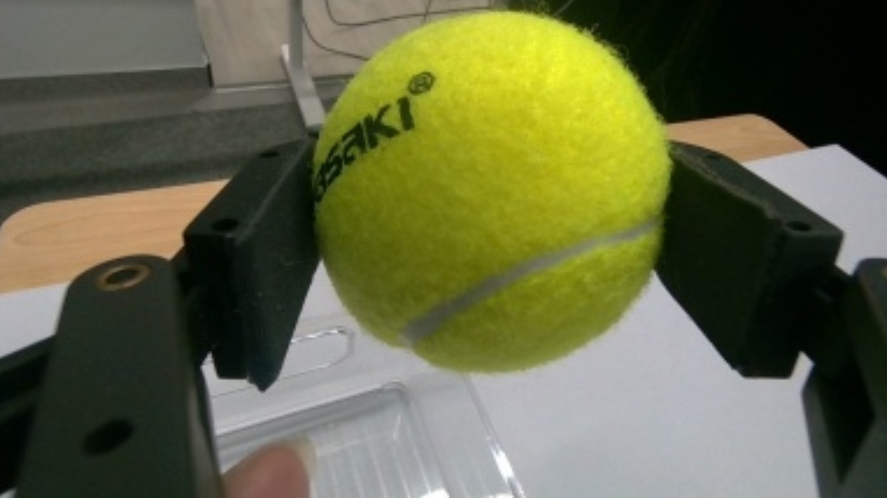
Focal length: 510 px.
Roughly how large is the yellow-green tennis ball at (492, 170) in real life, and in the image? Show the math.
Actual span: about 5.4 cm
Opposite edges: (492, 12), (492, 371)
Span in the image = 371 - 12 = 359 px
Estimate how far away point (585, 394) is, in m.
0.294
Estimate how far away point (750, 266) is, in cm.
7.7
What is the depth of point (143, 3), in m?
1.436
